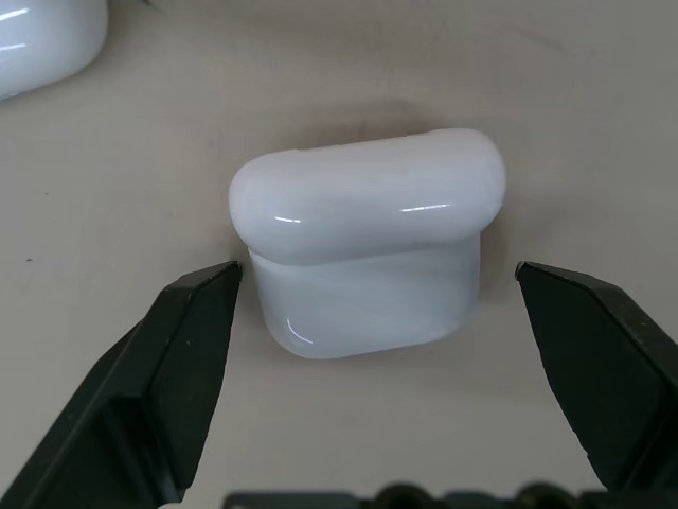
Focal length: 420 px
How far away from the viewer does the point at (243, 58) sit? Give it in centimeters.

The depth is 8.9 cm.

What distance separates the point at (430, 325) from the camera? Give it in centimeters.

Its depth is about 9.9 cm.

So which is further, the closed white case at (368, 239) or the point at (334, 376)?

The point at (334, 376) is further.

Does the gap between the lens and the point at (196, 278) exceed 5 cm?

Yes

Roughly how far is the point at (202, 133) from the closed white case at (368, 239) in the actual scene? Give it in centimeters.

That's roughly 4.6 cm.

